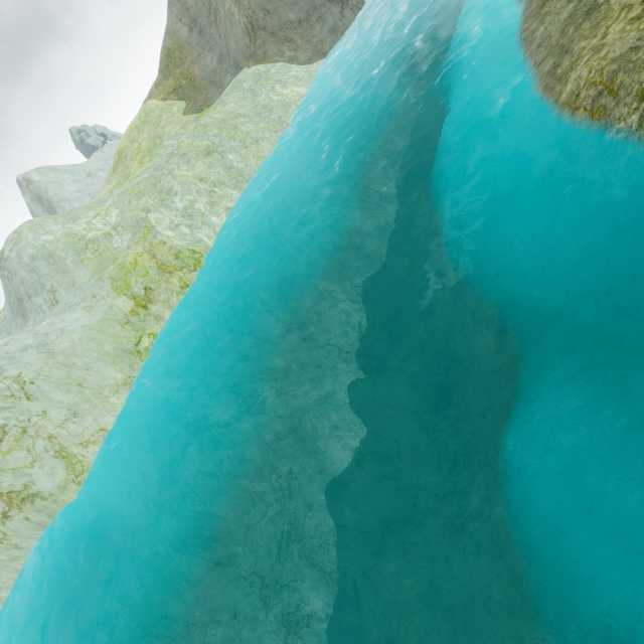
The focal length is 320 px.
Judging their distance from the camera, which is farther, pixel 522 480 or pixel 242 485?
pixel 242 485

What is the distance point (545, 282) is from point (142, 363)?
61.1 feet

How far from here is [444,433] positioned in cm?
1514

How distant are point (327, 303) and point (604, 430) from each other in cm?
1355

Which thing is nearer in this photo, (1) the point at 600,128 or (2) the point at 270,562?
(1) the point at 600,128

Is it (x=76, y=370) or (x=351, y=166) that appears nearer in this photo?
(x=76, y=370)

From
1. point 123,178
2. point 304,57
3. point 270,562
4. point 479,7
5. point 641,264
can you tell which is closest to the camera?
point 641,264

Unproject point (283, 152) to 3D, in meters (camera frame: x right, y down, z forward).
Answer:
(-2.65, -11.59, 22.02)

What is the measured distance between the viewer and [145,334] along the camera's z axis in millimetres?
18375

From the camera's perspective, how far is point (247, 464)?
1488 centimetres

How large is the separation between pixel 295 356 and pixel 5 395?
46.9 ft

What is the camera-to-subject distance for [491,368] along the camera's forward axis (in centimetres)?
1214

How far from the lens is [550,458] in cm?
680

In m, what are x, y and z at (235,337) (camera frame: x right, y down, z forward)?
(-4.79, 0.87, 17.94)

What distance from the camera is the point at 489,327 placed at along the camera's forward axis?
11.8 metres

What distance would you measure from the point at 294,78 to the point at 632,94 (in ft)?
79.2

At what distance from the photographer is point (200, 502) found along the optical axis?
46.6 feet

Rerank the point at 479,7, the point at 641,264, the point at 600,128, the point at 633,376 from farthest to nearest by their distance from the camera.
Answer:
the point at 479,7 > the point at 600,128 > the point at 641,264 > the point at 633,376

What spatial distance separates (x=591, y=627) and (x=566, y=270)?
7.75 metres

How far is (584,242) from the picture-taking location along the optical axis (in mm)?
8086

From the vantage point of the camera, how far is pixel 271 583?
1334cm

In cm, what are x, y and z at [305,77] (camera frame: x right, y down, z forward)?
(-126, -1854, 2447)

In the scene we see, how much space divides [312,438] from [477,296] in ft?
30.4
